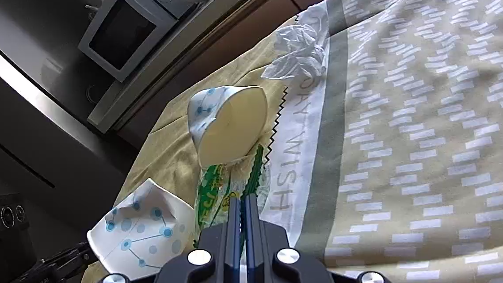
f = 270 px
1. With respect to the picture, does the white tissue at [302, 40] head down or up to reach the cloth at [434, 162]?
Down
2. If the robot picked up the cloth at [434, 162] and carried it over to the microwave at [130, 22], would it move up or down in the image?
Up
3. one word, left or right: which side of the microwave at [130, 22] is the white tissue on in the picture?
Right
4. Along the camera's axes, how far is it from the paper cup at [226, 116] to the microwave at [130, 22] in each of left/right, up/down and forward/back? Use inches.
13.7 in to the left / 14.3 in up / 21.9 in forward
5. Which direction, right or left, gets the microwave at [130, 22] over to the cloth at [434, 162]?
Right
6. Please say whether the paper cup is narrow enough for gripper fingers that open to 6 in. True or false?
True
7. Looking at the cloth at [434, 162], would the paper cup have to come closer to the camera or go farther from it to end up there?
Closer
8. The white tissue doesn't move, so does the cloth at [434, 162] have to travel farther from the camera or closer to the camera to get to it?
Farther
